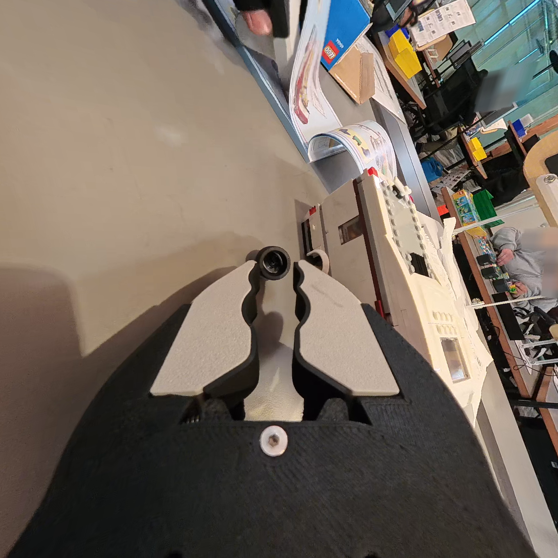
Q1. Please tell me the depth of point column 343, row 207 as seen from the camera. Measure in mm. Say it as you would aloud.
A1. One hundred sixty-seven millimetres

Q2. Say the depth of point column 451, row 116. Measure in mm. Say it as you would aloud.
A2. Three thousand thirty-five millimetres

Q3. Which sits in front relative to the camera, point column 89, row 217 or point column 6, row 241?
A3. Point column 6, row 241

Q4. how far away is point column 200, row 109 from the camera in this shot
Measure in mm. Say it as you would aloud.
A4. One hundred eighty-four millimetres

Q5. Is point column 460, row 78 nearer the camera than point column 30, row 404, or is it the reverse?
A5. Point column 30, row 404

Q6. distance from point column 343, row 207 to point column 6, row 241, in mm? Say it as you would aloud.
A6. One hundred seventy-six millimetres

